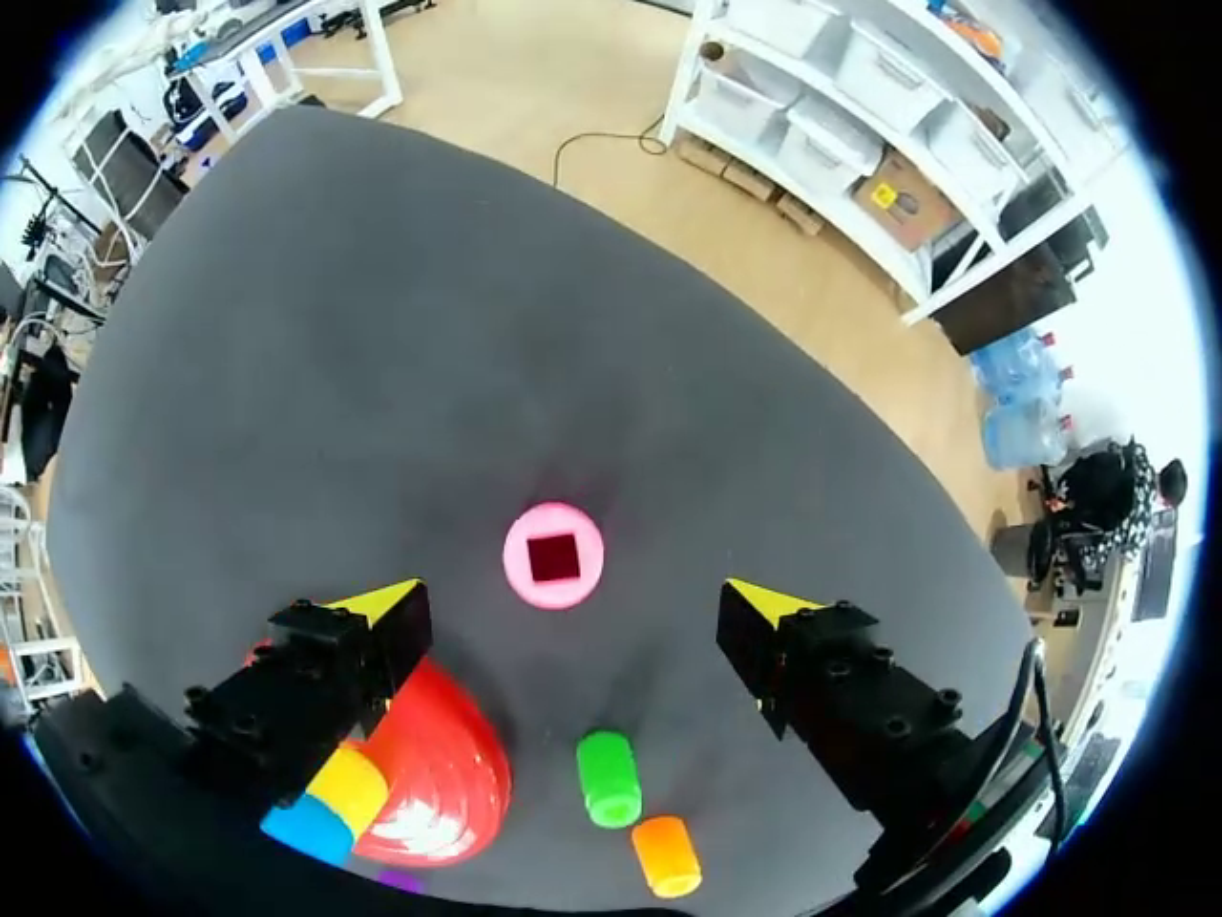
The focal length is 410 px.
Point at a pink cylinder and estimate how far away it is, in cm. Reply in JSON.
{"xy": [554, 543], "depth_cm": 13.3}
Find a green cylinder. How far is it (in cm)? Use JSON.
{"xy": [604, 753], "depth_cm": 15.6}
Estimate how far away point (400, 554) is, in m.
0.176
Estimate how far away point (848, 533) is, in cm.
19.4
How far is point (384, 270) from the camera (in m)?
0.197
